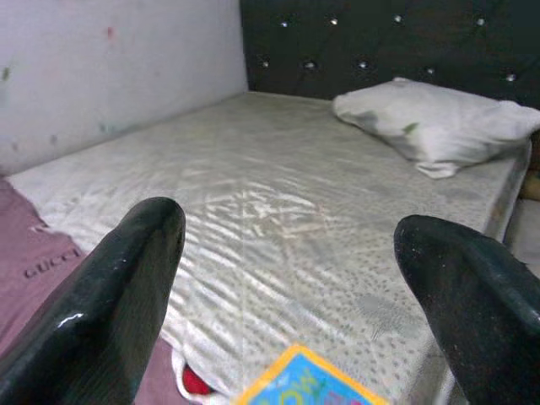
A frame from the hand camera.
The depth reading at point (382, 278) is 611 millimeters.
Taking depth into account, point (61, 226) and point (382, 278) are 735 millimeters apart.
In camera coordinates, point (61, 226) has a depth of 817 millimeters.
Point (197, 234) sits 752 millimeters from the camera.
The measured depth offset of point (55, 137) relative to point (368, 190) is 309 millimeters.
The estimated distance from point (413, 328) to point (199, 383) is 320 millimeters.
